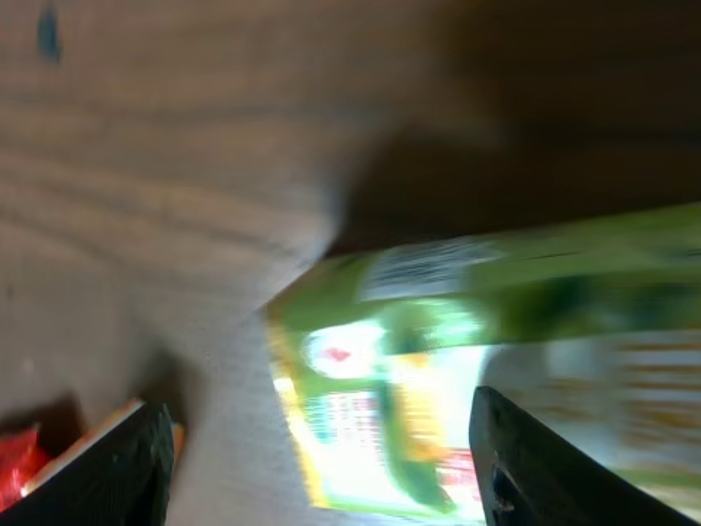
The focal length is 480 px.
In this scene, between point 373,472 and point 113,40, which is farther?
point 113,40

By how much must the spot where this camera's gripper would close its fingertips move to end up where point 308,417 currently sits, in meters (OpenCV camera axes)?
(-0.002, 0.002, 0.018)

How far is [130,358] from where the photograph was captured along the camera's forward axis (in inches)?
6.82

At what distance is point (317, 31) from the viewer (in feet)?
0.393

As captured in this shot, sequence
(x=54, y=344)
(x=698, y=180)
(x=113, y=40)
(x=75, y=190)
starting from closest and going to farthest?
1. (x=698, y=180)
2. (x=113, y=40)
3. (x=75, y=190)
4. (x=54, y=344)

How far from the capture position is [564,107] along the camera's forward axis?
0.362 ft

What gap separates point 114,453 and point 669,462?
0.094 meters

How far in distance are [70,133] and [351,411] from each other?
0.129m

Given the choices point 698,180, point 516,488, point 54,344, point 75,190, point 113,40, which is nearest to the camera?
point 516,488

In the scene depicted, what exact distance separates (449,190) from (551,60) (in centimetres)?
3.6

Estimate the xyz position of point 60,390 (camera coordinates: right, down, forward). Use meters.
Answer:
(-0.124, 0.055, 0.191)

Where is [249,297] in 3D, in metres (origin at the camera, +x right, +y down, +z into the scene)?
(-0.033, 0.011, 0.150)

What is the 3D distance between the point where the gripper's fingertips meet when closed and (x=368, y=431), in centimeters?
1.9

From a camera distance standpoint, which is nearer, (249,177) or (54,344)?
(249,177)

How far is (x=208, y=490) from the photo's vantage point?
0.601 feet

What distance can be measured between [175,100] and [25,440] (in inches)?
6.10

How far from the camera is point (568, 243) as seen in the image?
94mm

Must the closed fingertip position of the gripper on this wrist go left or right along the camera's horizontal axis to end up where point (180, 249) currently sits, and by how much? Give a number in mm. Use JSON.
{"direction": "left", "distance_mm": 48}

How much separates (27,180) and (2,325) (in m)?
0.071

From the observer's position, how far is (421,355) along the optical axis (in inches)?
3.86

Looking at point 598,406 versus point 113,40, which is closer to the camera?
point 598,406

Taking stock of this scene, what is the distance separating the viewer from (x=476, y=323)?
0.093 meters

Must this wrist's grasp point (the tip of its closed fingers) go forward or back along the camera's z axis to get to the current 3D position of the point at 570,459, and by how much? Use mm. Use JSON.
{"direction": "back", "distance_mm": 26}

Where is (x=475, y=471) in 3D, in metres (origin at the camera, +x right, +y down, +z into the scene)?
(0.025, 0.042, 0.097)

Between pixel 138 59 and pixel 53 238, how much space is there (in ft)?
0.252

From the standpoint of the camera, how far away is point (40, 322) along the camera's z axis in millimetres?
183

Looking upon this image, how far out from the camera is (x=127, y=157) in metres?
0.147
